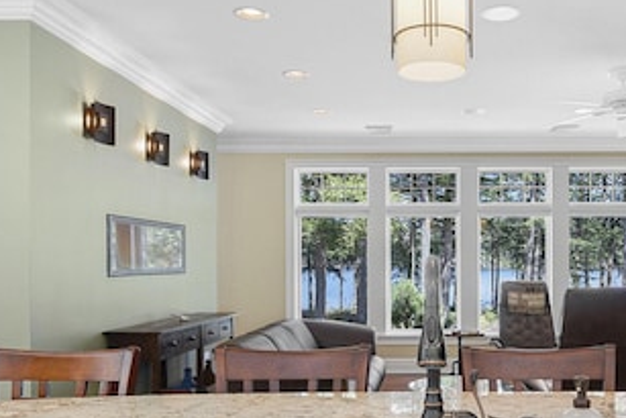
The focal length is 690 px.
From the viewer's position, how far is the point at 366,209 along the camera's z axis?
24.9ft

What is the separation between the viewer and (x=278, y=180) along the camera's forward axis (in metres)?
7.65

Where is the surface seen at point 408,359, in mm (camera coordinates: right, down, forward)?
(1047, 1645, 7379)

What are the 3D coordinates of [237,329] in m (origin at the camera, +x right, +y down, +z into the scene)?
(-0.78, 1.31, 7.69)

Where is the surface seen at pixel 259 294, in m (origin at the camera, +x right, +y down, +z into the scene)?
(-0.54, 0.93, 7.61)

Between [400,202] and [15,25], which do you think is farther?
[400,202]

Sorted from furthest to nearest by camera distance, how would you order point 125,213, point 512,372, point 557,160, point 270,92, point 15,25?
point 557,160 → point 270,92 → point 125,213 → point 15,25 → point 512,372

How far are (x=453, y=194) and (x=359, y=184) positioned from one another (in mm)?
1047

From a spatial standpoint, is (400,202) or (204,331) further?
(400,202)

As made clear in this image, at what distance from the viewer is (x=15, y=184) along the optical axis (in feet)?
12.0

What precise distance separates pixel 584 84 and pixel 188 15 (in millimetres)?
2854

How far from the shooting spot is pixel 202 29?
4.14 metres

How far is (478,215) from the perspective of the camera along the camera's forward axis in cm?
736

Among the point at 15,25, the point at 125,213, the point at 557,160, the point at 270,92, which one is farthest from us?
the point at 557,160

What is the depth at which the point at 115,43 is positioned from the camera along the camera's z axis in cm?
439

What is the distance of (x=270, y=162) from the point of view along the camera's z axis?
25.2 ft

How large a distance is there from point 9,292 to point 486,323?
5.04m

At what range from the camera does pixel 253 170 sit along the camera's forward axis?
25.2 ft

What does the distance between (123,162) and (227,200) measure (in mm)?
3038

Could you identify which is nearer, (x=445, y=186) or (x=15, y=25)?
(x=15, y=25)

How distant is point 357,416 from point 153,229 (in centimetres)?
380

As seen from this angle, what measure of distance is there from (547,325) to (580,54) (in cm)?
218

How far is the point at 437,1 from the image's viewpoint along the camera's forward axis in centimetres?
135
